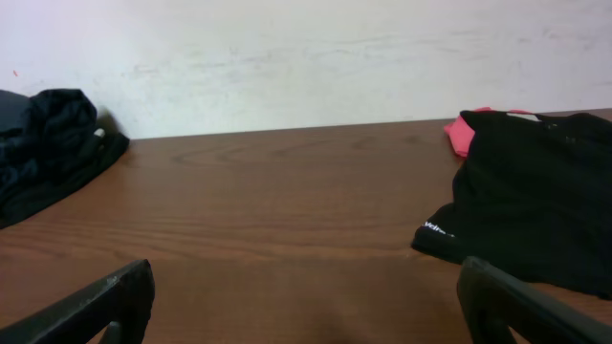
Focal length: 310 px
**Tell me if the point at x=243, y=123 is farther away than the point at x=449, y=213. True or false?**
true

**Camera distance of the point at x=251, y=63? Answer in a sentence.**
The distance from the camera to the point at x=251, y=63 is 0.579 m.

**Estimate the true distance between the point at x=36, y=111 and the point at x=456, y=152. Answer in a sentence.**
The straight-line distance between the point at x=36, y=111 and the point at x=456, y=152 is 0.681 m.

**Need the farther of the point at x=269, y=248 and the point at x=36, y=111 from the camera. Answer in a sentence.**
Looking at the point at x=269, y=248 and the point at x=36, y=111, the one further back is the point at x=36, y=111.

**Give the depth of the point at x=59, y=215 relative to the camera. Answer in a sentence.**
From the viewpoint of this photo, the point at x=59, y=215 is 0.463 m away.

